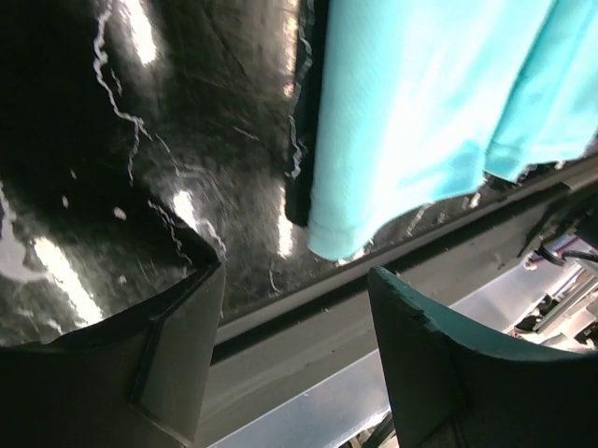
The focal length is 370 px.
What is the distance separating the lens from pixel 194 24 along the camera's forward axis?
0.087 meters

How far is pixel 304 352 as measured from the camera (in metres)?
0.259

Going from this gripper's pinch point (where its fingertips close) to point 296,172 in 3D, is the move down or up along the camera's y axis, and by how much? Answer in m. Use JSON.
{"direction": "up", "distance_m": 0.040}

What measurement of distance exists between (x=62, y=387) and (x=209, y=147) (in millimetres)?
77

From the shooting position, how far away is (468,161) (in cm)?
18.2

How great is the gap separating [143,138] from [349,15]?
2.55 inches

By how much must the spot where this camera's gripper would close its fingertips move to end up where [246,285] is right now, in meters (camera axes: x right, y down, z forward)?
(-0.023, 0.008, 0.022)

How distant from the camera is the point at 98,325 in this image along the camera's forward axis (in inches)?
3.32

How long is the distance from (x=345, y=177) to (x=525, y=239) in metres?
0.327

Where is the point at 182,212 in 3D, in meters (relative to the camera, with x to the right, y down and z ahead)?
(-0.040, -0.005, 0.123)

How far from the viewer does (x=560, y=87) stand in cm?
16.0

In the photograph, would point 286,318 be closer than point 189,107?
No

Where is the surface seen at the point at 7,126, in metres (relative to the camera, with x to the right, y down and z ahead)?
(-0.066, -0.023, 0.081)

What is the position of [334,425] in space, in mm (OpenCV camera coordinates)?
(46, 273, 498)

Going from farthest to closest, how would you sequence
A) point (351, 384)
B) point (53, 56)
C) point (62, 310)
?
point (351, 384) → point (62, 310) → point (53, 56)

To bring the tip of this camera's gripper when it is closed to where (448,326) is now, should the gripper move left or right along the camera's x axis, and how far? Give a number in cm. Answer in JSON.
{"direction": "right", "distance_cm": 3.7}

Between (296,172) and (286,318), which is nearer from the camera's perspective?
(296,172)

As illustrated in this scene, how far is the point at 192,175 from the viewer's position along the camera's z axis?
115mm

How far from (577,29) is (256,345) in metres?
0.215

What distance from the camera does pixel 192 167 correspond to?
11.3cm

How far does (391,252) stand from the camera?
23.8 cm

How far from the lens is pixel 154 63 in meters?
0.088

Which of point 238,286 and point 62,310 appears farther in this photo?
point 238,286

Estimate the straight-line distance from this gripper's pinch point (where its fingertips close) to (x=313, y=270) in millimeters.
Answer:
46

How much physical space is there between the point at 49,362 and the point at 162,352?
4.0 centimetres

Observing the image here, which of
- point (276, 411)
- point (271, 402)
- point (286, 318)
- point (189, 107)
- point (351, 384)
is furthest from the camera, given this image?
point (351, 384)

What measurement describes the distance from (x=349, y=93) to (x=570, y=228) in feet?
1.317
